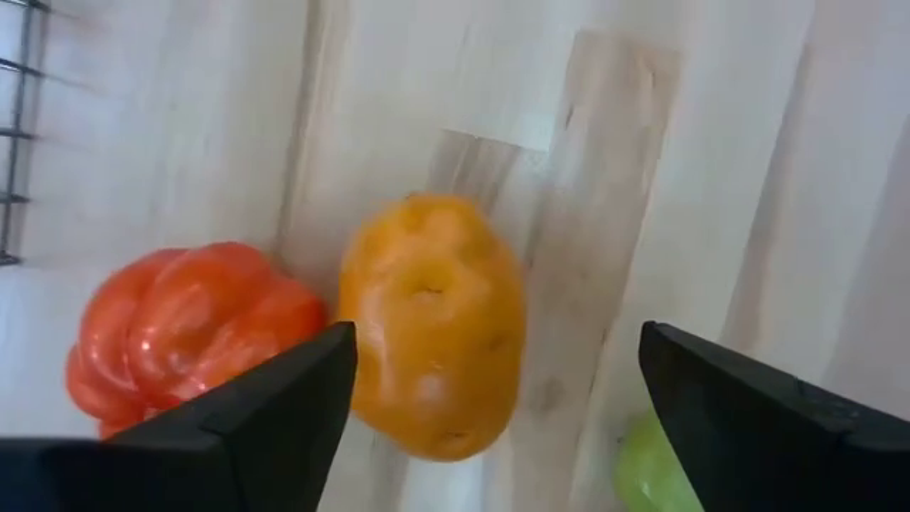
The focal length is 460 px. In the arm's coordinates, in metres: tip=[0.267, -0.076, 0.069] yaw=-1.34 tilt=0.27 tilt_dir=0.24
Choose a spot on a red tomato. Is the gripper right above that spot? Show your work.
Red tomato: pixel (185, 334)
Going straight down, the gripper lands at: (493, 315)
Error right in the picture ≈ -0.088 m
Error up in the picture ≈ -0.004 m
Picture right, in the arm's axes = (cos(yaw), sin(yaw)) = (cos(-1.34), sin(-1.34)) = (0.229, -0.973)
Picture up, in the arm's axes = (-sin(yaw), cos(yaw)) = (0.973, 0.229)
Move = error right × picture right + error up × picture up = -0.088 × (0.229, -0.973) + (-0.004) × (0.973, 0.229) = (-0.024, 0.085) m
Goal = tip + move = (0.267, -0.076) + (-0.024, 0.085) = (0.243, 0.009) m
Distance to move = √((-0.024)² + 0.085²) = 0.088 m
Lined up (within 0.02 m)? 0.088 ≥ 0.02, so no
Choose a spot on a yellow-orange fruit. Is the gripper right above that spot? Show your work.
Yellow-orange fruit: pixel (434, 327)
Going straight down, the gripper lands at: (493, 315)
Error right in the picture ≈ -0.017 m
Error up in the picture ≈ -0.003 m
Picture right, in the arm's axes = (cos(yaw), sin(yaw)) = (cos(-1.34), sin(-1.34)) = (0.229, -0.973)
Picture up, in the arm's axes = (-sin(yaw), cos(yaw)) = (0.973, 0.229)
Move = error right × picture right + error up × picture up = -0.017 × (0.229, -0.973) + (-0.003) × (0.973, 0.229) = (-0.007, 0.016) m
Goal = tip + move = (0.267, -0.076) + (-0.007, 0.016) = (0.260, -0.060) m
Distance to move = √((-0.007)² + 0.016²) = 0.017 m
Lined up (within 0.02 m)? 0.017 < 0.02, so yes
